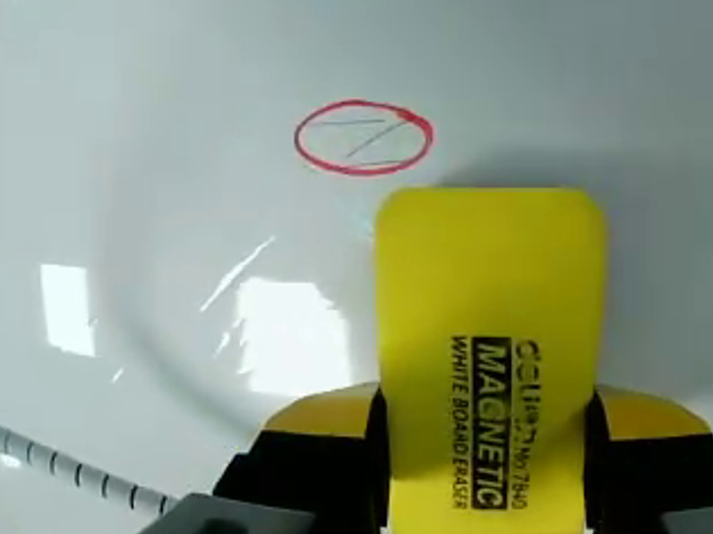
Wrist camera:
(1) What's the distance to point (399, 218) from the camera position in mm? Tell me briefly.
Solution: I'd estimate 93 mm.
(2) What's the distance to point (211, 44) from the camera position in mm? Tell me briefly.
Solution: I'd estimate 146 mm.
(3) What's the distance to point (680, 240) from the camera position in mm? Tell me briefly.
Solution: I'd estimate 104 mm.
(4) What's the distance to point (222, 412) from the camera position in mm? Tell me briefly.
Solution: I'd estimate 157 mm.
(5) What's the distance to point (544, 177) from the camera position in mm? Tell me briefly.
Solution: I'd estimate 115 mm.
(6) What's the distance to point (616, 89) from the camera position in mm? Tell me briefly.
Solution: I'd estimate 105 mm.
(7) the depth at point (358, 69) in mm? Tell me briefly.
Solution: Somewhere near 129 mm.
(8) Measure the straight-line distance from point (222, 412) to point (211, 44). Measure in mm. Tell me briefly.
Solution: Roughly 123 mm in a straight line.
